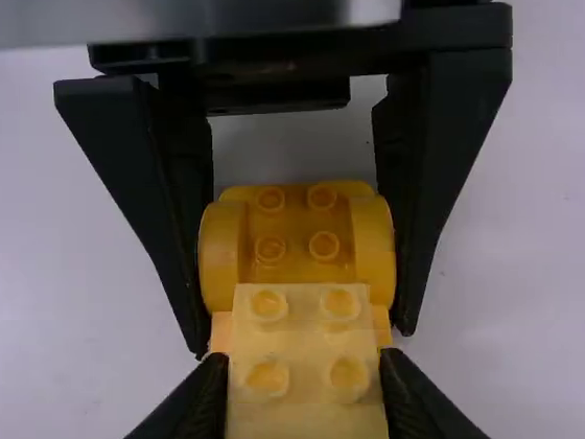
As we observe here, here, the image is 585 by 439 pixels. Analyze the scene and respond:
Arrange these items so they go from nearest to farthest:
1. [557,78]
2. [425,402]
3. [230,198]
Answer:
[425,402] → [230,198] → [557,78]

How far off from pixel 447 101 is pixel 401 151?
0.022 metres

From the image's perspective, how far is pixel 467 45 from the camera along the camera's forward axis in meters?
0.083

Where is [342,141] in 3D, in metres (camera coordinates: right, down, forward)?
(0.020, -0.031, 0.161)

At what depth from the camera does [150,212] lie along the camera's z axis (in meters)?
0.100

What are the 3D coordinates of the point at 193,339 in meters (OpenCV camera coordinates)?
(-0.029, 0.035, 0.120)

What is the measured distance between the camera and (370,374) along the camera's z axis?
0.084 metres

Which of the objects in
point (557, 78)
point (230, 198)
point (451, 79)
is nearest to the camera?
point (451, 79)

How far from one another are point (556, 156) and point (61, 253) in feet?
0.616

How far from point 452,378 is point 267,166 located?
9.8cm

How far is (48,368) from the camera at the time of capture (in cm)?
13.3

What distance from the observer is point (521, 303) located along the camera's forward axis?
13.1cm

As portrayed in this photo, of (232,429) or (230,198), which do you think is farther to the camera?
(230,198)

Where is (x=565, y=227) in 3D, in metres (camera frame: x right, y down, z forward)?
(0.096, 0.003, 0.141)

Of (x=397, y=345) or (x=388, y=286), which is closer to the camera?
(x=388, y=286)

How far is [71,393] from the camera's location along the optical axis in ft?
0.426

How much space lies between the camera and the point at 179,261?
10.7 cm

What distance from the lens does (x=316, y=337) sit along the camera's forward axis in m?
0.088

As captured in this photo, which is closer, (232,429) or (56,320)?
(232,429)

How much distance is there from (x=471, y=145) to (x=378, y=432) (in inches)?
2.55

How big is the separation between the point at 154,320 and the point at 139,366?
0.015 meters

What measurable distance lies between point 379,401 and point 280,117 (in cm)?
11.9

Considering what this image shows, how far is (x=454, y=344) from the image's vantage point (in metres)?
0.128
